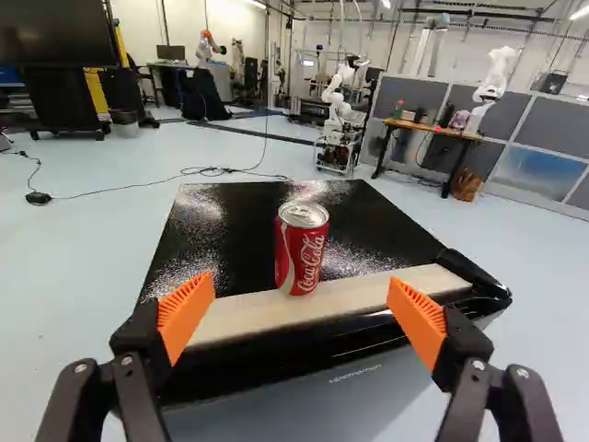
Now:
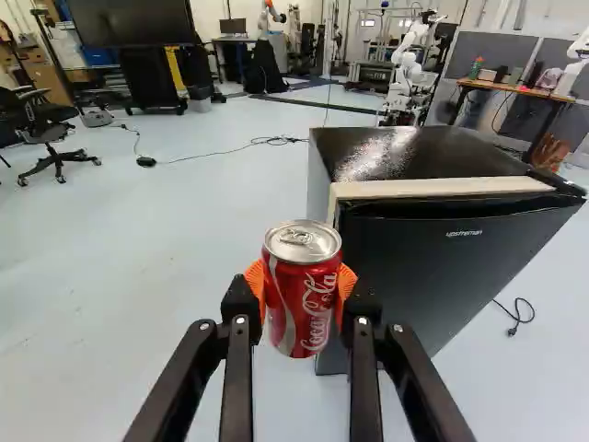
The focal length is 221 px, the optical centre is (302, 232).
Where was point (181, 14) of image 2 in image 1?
[100, 35]
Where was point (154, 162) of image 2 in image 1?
[48, 198]
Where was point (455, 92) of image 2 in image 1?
[382, 129]
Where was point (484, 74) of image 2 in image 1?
[405, 114]
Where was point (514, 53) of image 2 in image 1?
[430, 97]
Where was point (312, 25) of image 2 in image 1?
[255, 59]
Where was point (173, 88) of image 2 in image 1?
[93, 111]
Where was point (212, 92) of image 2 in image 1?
[141, 117]
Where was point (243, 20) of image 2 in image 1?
[182, 48]
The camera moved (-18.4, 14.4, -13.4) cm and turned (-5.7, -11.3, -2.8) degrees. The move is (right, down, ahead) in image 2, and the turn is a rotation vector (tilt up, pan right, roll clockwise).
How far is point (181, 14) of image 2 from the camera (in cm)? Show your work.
Same point in image 1: (100, 35)
Lens distortion: too large to triangulate
Estimated depth ≈ 261.9 cm
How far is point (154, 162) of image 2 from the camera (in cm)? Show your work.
Same point in image 1: (48, 198)
Lens distortion: too large to triangulate
Estimated depth ≈ 215.2 cm
